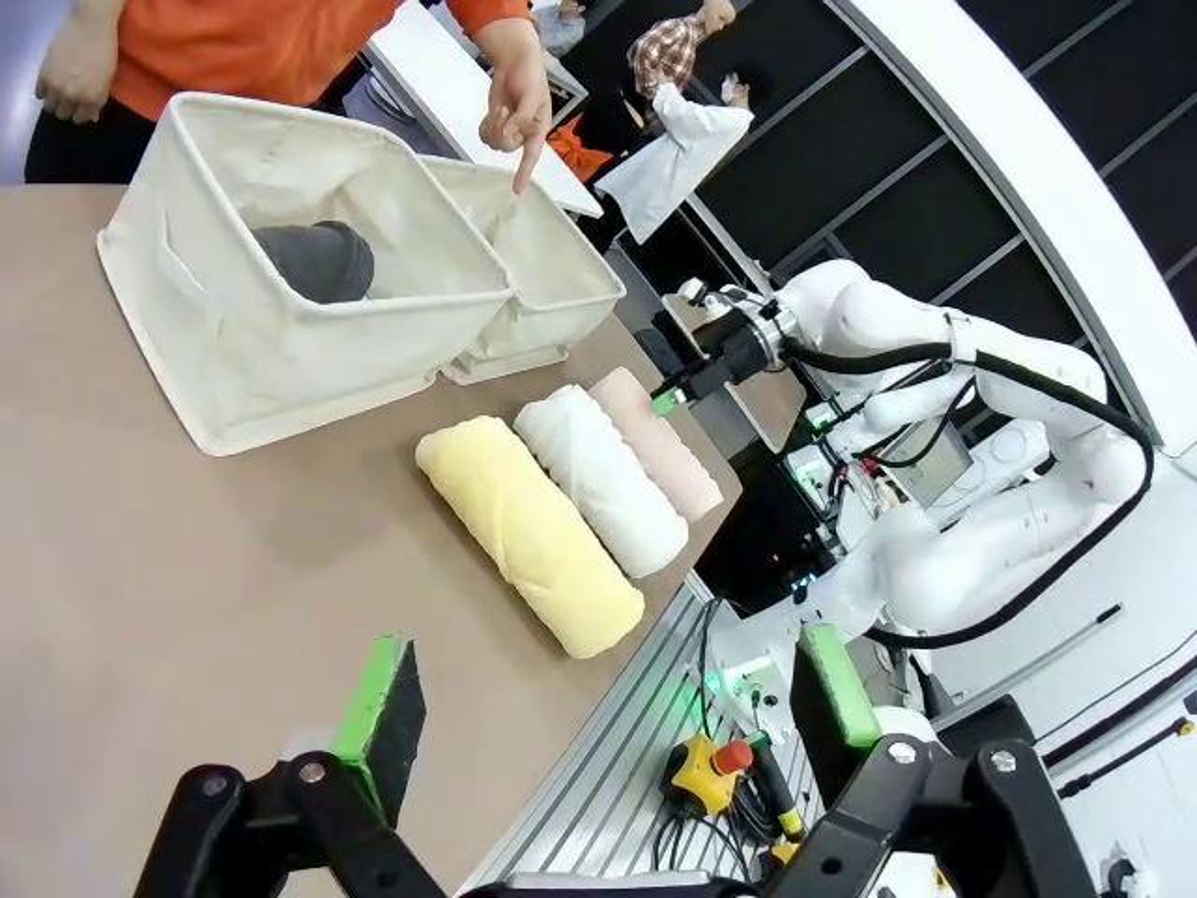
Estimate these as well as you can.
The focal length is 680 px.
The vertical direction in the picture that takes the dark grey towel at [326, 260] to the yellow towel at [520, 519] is down.
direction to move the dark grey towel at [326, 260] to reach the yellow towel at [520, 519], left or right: right
